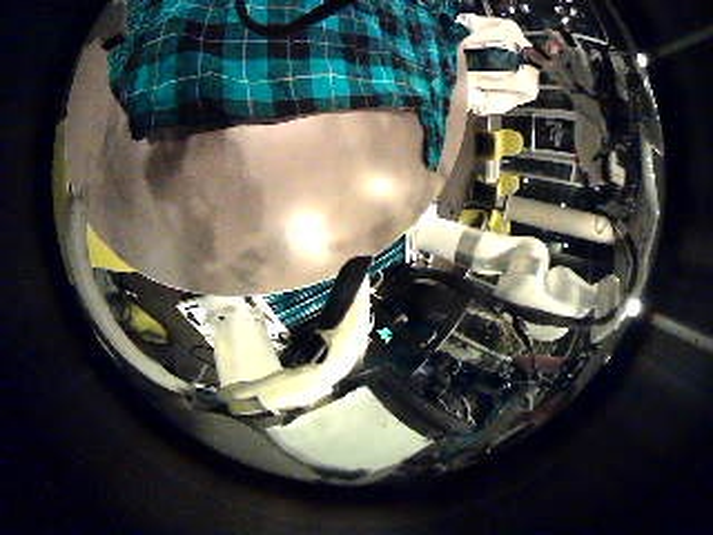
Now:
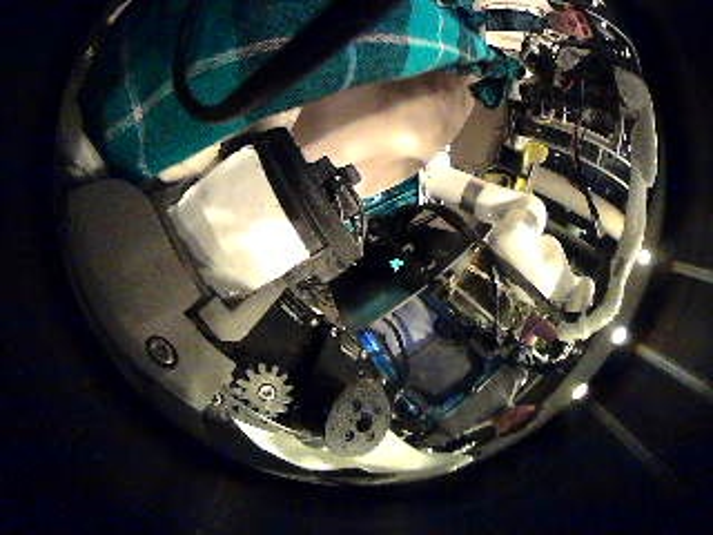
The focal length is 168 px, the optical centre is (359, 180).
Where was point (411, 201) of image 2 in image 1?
[397, 259]
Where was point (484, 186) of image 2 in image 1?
[479, 236]
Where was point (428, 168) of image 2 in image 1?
[416, 223]
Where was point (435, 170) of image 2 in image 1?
[422, 223]
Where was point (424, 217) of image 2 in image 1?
[410, 273]
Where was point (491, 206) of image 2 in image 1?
[491, 257]
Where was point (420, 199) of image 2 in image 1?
[406, 255]
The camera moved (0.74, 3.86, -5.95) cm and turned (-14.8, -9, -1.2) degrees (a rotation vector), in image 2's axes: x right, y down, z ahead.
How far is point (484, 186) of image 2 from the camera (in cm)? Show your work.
Match in image 1: (479, 236)
Lens distortion: too large to triangulate
Estimated depth ≈ 33.3 cm
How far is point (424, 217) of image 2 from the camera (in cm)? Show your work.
Match in image 1: (410, 273)
Lens distortion: too large to triangulate
Estimated depth ≈ 51.5 cm
